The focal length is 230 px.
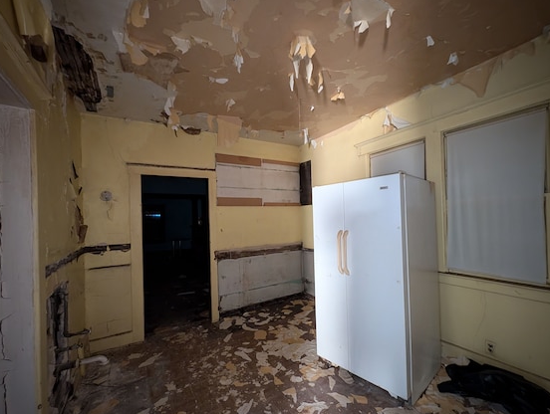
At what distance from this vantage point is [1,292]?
118 centimetres

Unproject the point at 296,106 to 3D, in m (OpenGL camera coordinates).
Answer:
(0.26, 1.13, -2.71)

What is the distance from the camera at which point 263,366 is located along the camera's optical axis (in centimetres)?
217

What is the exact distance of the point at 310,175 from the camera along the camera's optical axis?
398 centimetres

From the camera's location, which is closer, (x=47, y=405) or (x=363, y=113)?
(x=47, y=405)

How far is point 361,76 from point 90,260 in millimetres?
3349

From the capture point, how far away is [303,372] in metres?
2.07

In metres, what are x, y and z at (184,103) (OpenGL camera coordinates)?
(-0.96, 1.10, -2.59)

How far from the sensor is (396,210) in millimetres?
1712

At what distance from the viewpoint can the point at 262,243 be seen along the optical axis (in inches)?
147

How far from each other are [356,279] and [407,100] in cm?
198

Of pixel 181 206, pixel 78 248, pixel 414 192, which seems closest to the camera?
pixel 414 192

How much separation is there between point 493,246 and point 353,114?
6.58 feet

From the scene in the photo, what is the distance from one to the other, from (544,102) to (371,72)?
1251 millimetres

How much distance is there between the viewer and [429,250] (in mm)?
2021

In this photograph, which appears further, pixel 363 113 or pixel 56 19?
pixel 363 113

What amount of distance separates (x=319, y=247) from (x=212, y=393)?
157 centimetres

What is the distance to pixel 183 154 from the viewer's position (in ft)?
10.4

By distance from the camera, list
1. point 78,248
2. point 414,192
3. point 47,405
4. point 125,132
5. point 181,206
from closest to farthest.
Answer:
point 47,405 → point 414,192 → point 78,248 → point 125,132 → point 181,206

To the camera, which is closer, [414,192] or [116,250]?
[414,192]

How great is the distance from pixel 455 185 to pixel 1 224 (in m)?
3.20

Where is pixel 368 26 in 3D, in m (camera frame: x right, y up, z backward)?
(0.62, 1.18, -1.56)

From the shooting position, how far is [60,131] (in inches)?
73.8
